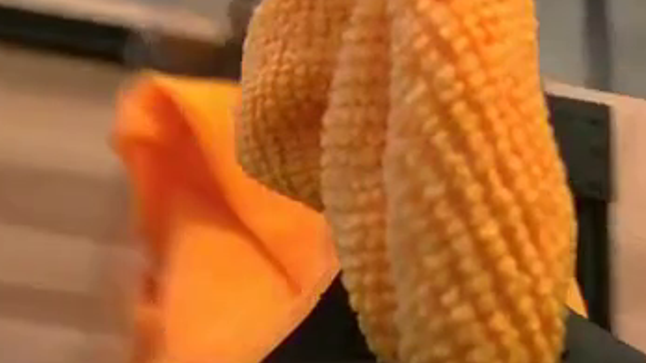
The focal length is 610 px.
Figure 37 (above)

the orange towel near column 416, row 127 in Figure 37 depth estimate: 6.5cm
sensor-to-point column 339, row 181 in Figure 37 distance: 7.8cm
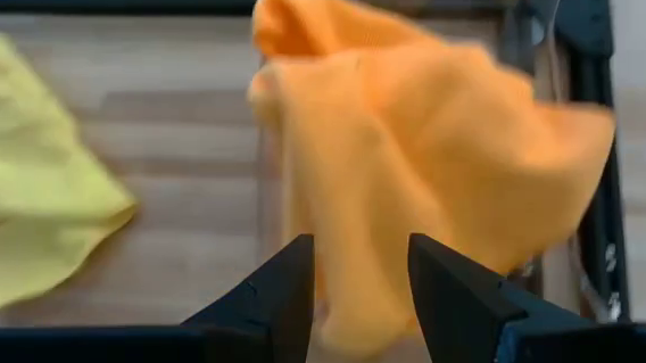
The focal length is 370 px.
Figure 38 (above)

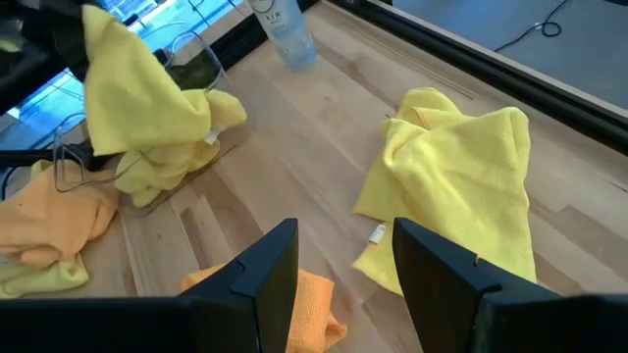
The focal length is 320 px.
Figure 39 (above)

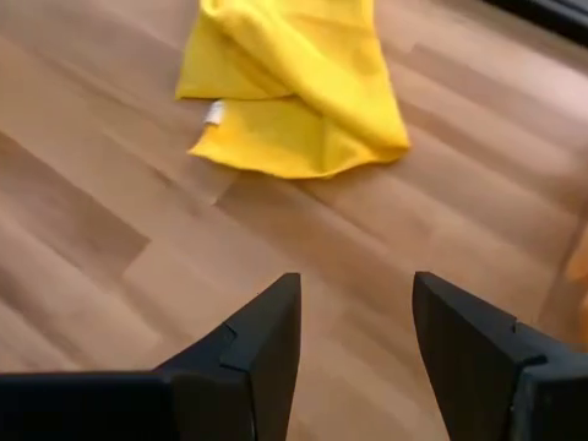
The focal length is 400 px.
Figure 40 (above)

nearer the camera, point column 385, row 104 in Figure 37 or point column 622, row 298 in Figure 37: Point column 385, row 104 in Figure 37
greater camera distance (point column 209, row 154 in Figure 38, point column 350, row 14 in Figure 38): Point column 209, row 154 in Figure 38
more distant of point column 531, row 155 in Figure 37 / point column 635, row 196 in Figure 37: Point column 635, row 196 in Figure 37
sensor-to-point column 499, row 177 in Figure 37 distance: 6.3cm
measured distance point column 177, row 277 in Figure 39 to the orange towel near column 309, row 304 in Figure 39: 21.0cm
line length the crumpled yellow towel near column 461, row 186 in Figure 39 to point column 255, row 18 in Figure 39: 51.3cm
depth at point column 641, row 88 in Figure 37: 141.5cm
